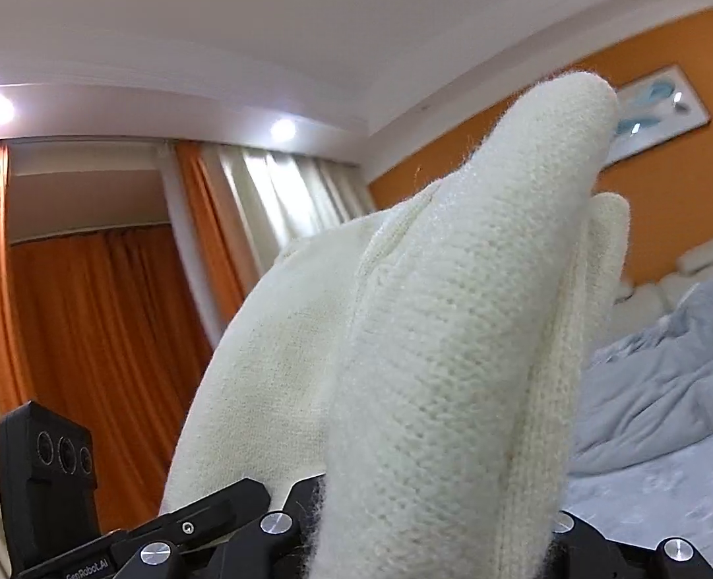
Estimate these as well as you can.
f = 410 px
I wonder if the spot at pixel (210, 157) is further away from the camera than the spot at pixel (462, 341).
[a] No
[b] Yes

[b]

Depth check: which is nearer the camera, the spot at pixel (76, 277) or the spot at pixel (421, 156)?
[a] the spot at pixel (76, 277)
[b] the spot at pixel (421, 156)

[a]

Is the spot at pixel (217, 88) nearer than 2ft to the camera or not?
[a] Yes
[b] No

[b]

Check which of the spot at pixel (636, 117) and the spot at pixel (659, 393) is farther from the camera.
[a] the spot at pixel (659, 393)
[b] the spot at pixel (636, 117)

[b]

